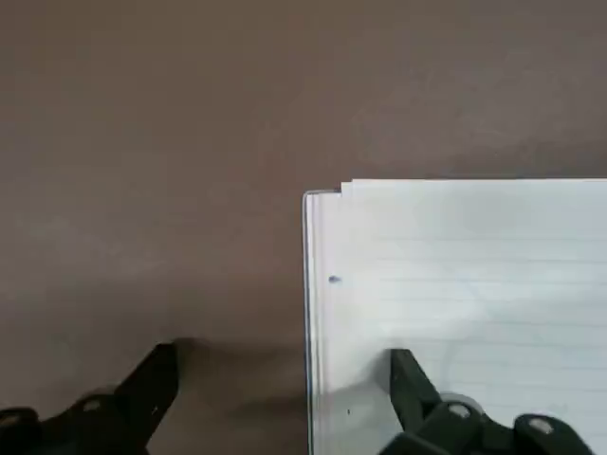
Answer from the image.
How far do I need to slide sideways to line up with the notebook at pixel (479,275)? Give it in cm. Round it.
8 cm to the right or so.
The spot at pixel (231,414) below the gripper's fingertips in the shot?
Yes.
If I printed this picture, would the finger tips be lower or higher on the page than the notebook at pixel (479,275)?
In the picture, the finger tips appear lower than the notebook at pixel (479,275).
